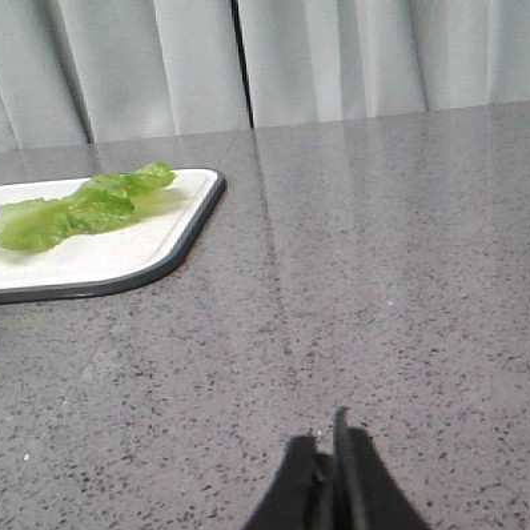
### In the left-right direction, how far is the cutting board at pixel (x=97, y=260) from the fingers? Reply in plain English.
The left/right displacement of the cutting board relative to the tool tip is 5.8 in to the left.

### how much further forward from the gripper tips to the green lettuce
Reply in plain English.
For the fingertips to be even with the green lettuce, the arm must advance 14.7 in.

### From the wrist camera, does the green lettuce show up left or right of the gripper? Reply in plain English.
Horizontally, the green lettuce is offset from the gripper to the left.

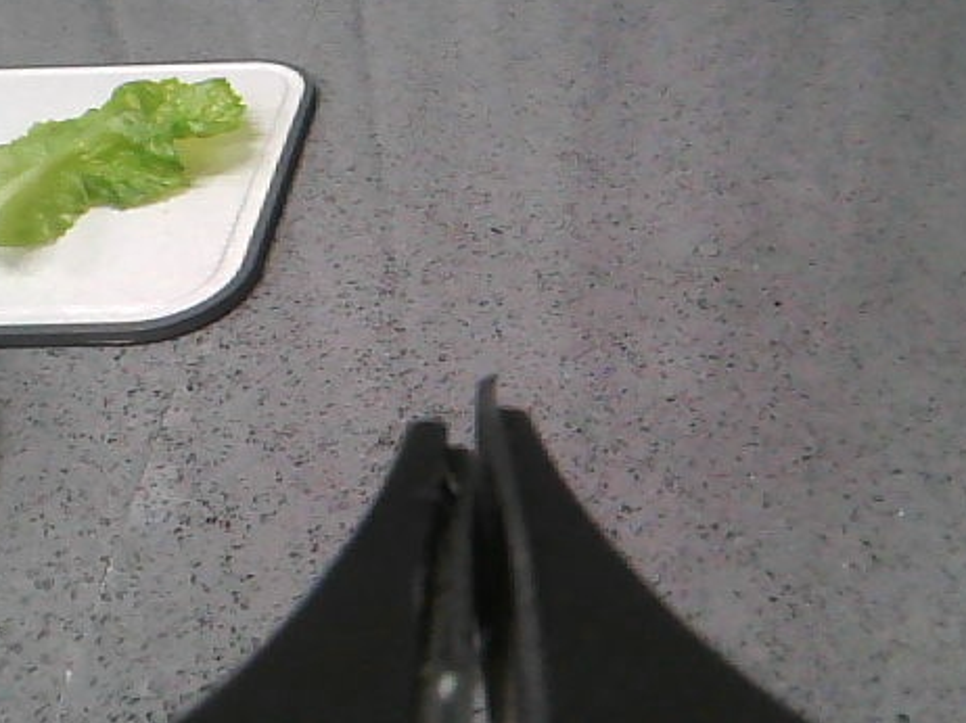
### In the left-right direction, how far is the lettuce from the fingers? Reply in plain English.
The left/right displacement of the lettuce relative to the tool tip is 7.2 in to the left.

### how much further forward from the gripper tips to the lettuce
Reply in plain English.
For the fingertips to be even with the lettuce, the arm must advance 15.1 in.

